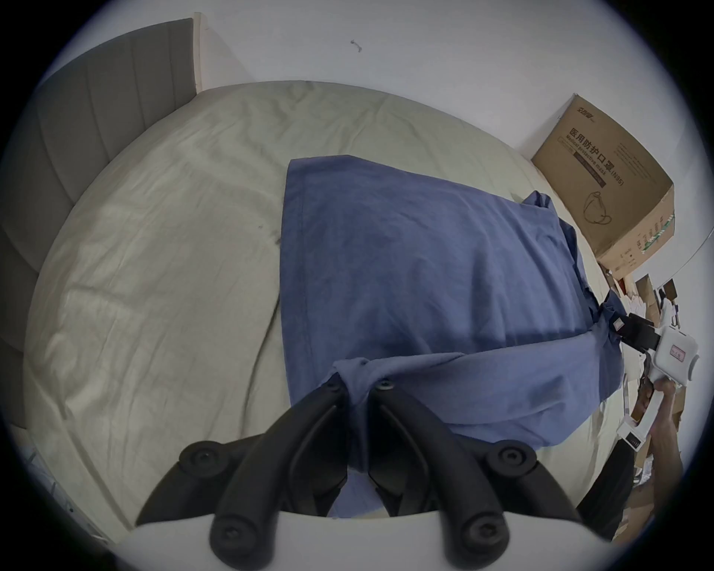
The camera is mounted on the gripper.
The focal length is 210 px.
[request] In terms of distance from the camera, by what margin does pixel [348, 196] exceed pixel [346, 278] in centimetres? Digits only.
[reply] 4.2
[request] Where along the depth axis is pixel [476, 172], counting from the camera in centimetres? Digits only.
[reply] 33.0
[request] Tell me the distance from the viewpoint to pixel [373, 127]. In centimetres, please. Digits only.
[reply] 32.2
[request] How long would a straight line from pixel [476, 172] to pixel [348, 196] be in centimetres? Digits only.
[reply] 30.0
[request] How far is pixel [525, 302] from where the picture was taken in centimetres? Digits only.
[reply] 20.4
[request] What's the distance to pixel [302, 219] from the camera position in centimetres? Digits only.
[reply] 18.5
